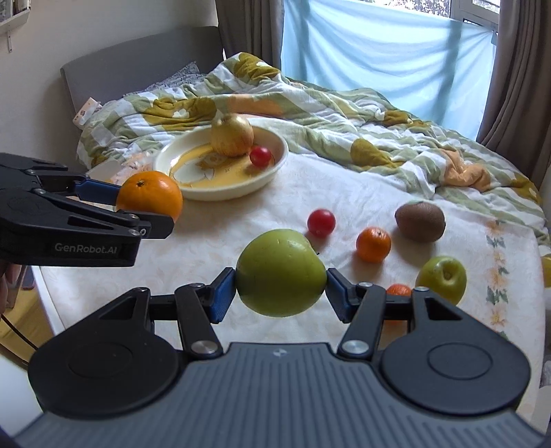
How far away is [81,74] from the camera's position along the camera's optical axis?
815 millimetres

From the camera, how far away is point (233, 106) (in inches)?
37.95

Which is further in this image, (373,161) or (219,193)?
(373,161)

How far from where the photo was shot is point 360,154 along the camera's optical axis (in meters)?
0.714

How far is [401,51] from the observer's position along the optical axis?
110.9 cm

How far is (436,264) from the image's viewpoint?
19.6 cm

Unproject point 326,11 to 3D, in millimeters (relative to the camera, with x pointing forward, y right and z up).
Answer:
(1181, 289, 1203)

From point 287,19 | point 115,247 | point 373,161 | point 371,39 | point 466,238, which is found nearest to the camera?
point 115,247

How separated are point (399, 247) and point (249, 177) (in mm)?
216

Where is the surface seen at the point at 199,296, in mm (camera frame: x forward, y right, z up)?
(98, -32, -35)

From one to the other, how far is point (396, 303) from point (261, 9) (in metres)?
1.663

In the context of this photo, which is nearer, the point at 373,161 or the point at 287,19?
the point at 373,161

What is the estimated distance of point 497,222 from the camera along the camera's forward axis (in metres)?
0.282

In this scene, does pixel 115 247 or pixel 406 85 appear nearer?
pixel 115 247

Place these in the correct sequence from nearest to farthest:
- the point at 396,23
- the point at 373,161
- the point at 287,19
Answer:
the point at 373,161, the point at 396,23, the point at 287,19

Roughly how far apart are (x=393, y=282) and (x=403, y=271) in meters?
0.021

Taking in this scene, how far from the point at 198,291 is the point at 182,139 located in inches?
14.23

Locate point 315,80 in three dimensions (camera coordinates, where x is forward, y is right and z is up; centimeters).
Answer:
(151.1, 24.3, 85.8)

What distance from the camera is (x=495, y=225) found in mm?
282

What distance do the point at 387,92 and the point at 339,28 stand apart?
0.489m

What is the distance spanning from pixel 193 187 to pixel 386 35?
141.6cm

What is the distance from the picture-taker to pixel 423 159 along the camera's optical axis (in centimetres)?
66.6

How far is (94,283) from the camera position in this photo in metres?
0.221
